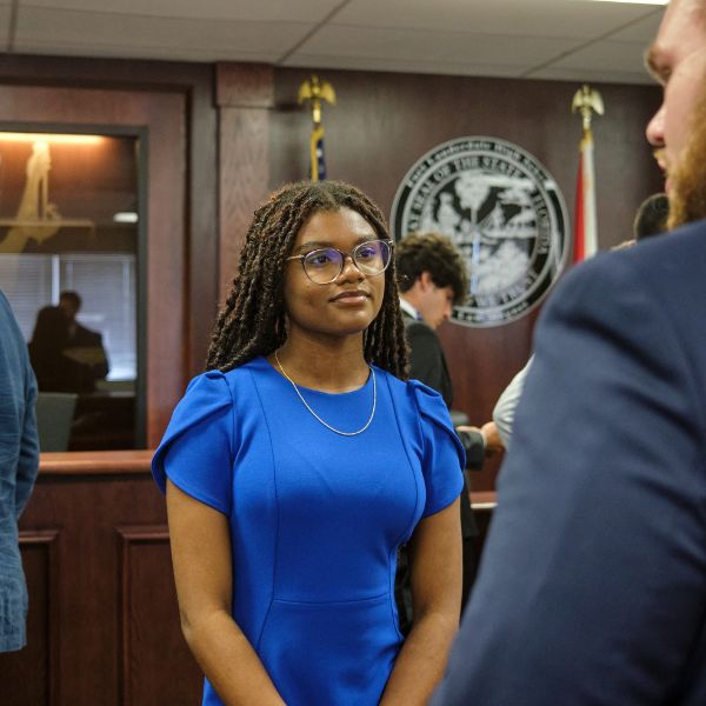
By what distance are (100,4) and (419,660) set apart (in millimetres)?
3315

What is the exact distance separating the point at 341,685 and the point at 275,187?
3.94 m

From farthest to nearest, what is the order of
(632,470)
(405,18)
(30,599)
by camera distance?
(405,18)
(30,599)
(632,470)

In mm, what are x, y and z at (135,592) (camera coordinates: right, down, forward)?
(-659, 727, 3453)

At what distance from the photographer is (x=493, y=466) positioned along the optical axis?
566cm

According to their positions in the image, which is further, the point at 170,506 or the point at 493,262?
the point at 493,262

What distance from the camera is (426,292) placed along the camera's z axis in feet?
12.3

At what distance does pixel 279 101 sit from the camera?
5332 mm

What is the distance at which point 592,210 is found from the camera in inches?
212

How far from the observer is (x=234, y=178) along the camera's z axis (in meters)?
5.17

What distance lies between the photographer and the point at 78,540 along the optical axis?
135 inches

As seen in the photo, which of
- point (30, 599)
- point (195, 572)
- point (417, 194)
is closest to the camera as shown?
point (195, 572)

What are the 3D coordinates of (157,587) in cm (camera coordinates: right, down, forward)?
(-60, 71, 346)

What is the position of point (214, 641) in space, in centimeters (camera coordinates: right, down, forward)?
(-18, 38, 150)

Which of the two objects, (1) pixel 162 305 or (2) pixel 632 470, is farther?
(1) pixel 162 305

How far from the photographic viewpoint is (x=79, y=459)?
3568 mm

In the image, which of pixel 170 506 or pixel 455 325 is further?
pixel 455 325

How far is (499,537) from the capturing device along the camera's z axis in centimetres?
58

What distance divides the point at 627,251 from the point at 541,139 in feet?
17.3

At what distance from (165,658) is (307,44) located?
269cm

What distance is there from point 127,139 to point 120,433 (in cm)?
136

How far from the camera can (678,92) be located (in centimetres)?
65

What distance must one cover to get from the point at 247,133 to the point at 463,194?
3.66ft
